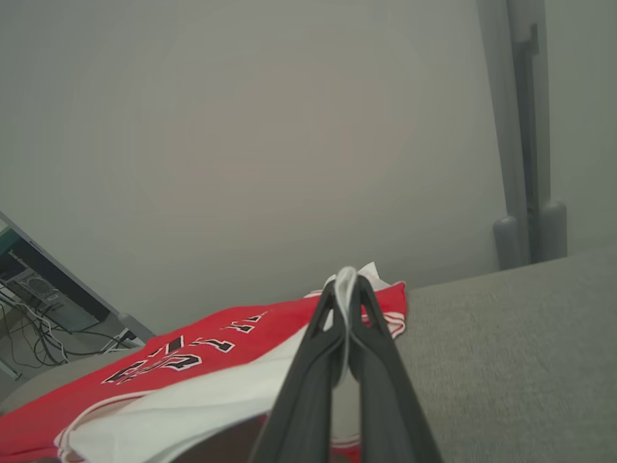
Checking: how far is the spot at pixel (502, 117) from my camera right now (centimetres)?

Looks like 42.3 centimetres.

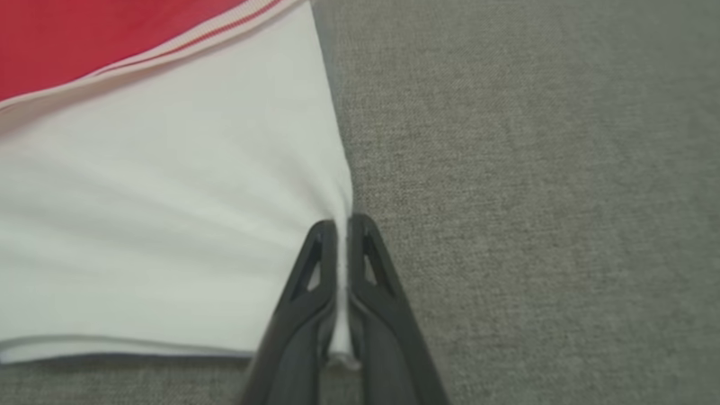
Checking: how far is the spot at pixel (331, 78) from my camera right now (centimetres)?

Looks like 15.3 centimetres.

